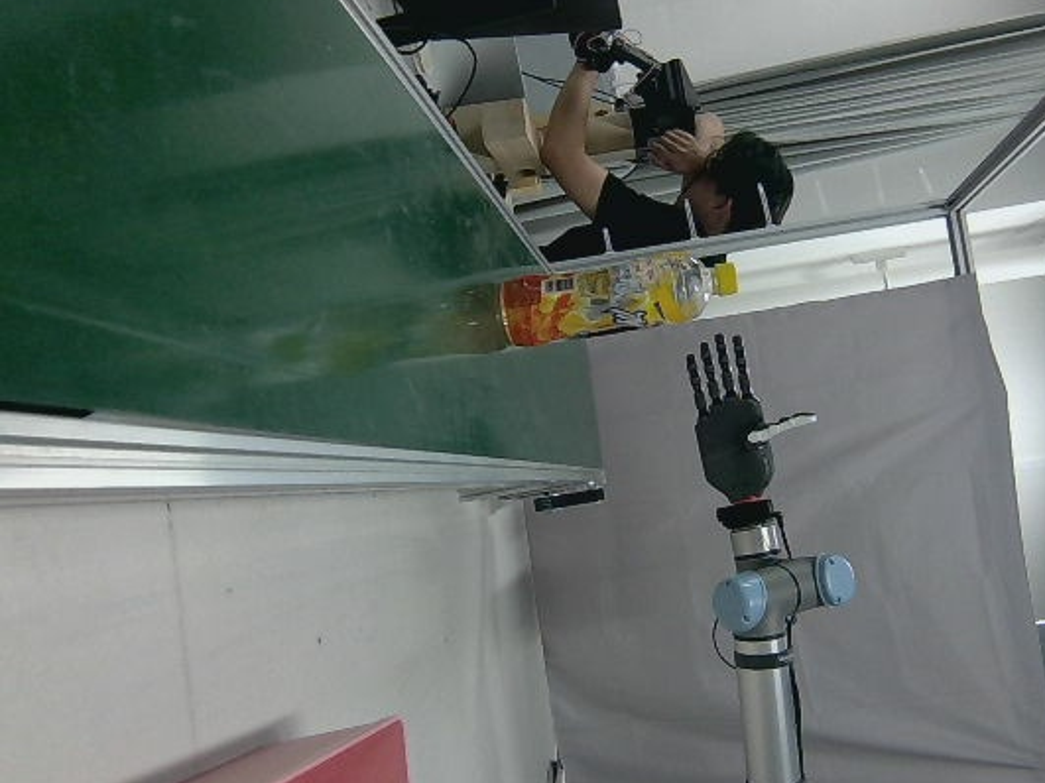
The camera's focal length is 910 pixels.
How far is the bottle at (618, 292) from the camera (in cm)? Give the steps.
Physical size ≈ 6.2 cm
Endpoints: (614, 266), (624, 330)
Size in the image = sqrt((624 - 614)^2 + (330 - 266)^2) = 65 px
Distance = focal length * physical size / size in the image = 910 * 6.2 / 65 = 86.8 cm
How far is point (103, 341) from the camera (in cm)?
24.8
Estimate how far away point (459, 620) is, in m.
1.239
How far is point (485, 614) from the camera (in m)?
1.371
